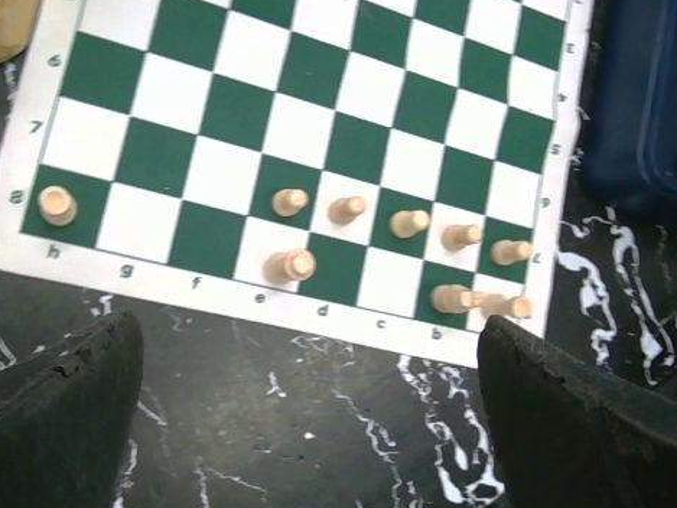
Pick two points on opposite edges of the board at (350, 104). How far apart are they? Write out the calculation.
Actual size ≈ 33.6 cm
Endpoints: (30, 53), (574, 141)
Apparent size = √((574 - 30)² + (141 - 53)²) = 551 px
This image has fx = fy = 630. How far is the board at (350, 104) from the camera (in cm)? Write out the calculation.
Distance from the camera = focal length × actual size / apparent size = 630 × 33.6 / 551 = 38.4 cm
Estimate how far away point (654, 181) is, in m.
0.372
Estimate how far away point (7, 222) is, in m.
0.312
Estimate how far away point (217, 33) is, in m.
0.349
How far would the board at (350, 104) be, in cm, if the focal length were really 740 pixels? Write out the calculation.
Distance from the camera = focal length × actual size / apparent size = 740 × 33.6 / 551 = 45.1 cm
